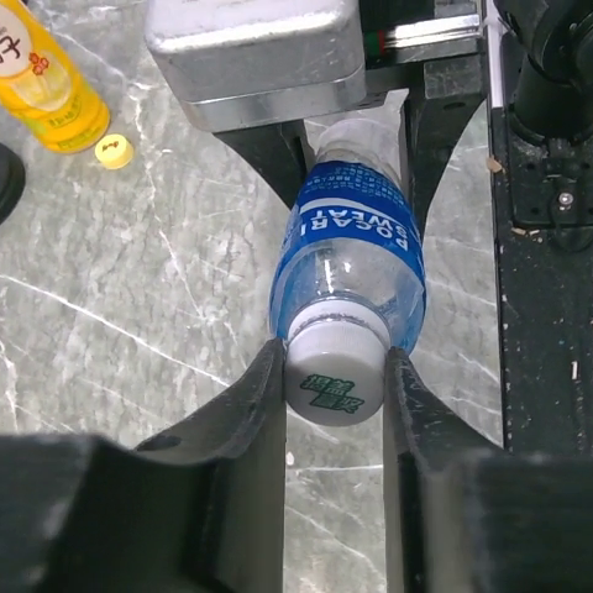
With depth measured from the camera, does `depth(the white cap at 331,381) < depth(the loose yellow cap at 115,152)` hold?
yes
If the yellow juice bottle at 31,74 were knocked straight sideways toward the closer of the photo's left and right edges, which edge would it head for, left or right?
left
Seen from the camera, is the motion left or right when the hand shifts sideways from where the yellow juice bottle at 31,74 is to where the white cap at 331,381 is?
right
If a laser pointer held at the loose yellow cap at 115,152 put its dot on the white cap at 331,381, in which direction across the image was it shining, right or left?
right
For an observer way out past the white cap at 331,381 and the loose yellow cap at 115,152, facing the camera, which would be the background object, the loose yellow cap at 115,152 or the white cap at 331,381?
the white cap
